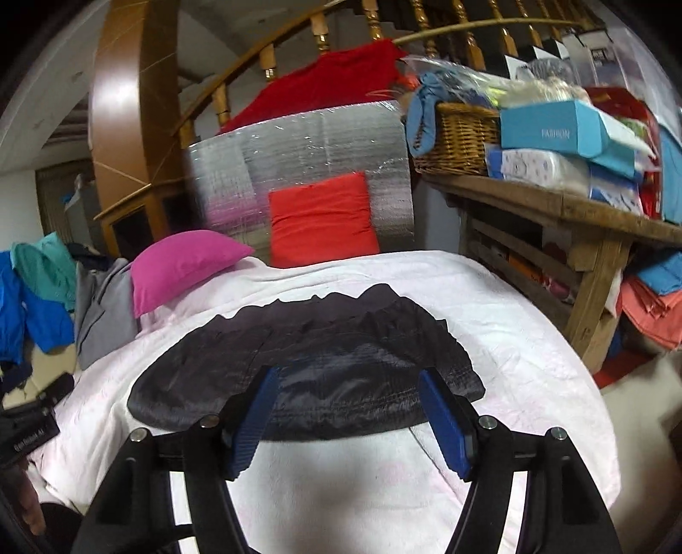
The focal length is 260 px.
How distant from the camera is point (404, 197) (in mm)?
1038

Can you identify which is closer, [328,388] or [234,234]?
[328,388]

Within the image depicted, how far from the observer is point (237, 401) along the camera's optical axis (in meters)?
0.09

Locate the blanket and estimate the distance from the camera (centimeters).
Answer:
(341,490), 23.3 centimeters

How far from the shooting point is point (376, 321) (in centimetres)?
42.0

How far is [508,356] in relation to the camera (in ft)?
1.19

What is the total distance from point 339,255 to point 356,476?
0.75 meters

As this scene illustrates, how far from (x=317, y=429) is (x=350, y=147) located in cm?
103.7

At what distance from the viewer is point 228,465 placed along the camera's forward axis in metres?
0.06

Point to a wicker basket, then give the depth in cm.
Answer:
(460, 141), 58.1 cm

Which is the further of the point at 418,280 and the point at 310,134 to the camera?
the point at 310,134

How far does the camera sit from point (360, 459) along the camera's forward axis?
10.51 inches

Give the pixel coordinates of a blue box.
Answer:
(559, 132)

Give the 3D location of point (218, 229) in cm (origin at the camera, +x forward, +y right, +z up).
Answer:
(112.2, -60.7, 33.9)

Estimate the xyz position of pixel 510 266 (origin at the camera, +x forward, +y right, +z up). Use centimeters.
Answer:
(81.4, 60.4, 12.2)

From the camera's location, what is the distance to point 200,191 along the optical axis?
1.02 metres

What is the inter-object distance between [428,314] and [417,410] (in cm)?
18.0

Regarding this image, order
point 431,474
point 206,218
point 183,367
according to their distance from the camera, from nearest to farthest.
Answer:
point 431,474, point 183,367, point 206,218

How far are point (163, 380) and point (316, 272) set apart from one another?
0.53m

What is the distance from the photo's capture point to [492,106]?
47.1 centimetres
